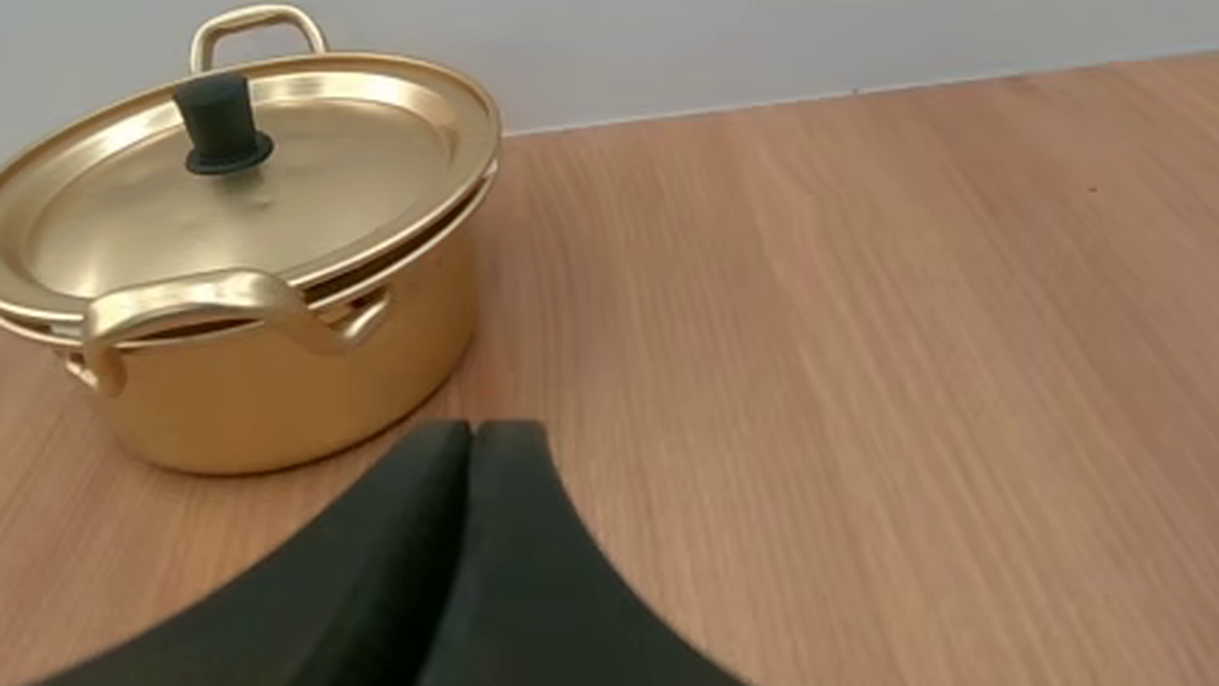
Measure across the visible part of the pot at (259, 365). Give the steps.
Real size ≈ 15.4 cm
Opposite edges: (81, 379), (484, 93)
Apparent size = √((484 - 81)² + (379 - 93)²) = 494 px
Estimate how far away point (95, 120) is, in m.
0.37
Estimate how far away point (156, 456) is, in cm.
32.5
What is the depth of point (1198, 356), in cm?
32.1
